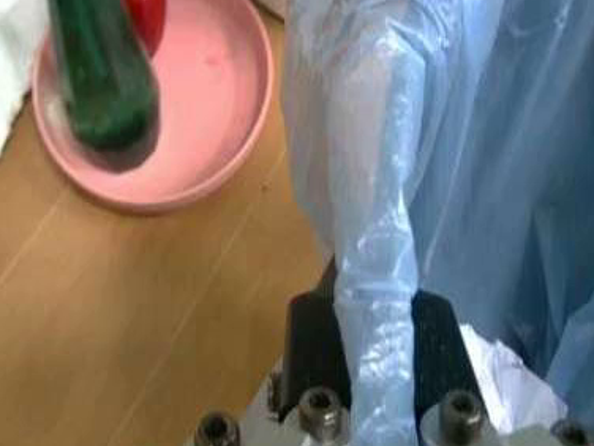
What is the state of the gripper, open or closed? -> Closed on blue plastic
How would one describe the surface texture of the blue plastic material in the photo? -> Wrinkled and shiny
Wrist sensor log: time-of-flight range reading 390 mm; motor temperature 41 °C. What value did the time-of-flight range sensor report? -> The time-of-flight range sensor reported 390 mm.
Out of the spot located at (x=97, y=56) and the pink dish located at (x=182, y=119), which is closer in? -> the spot located at (x=97, y=56)
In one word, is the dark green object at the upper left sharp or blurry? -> Blurry
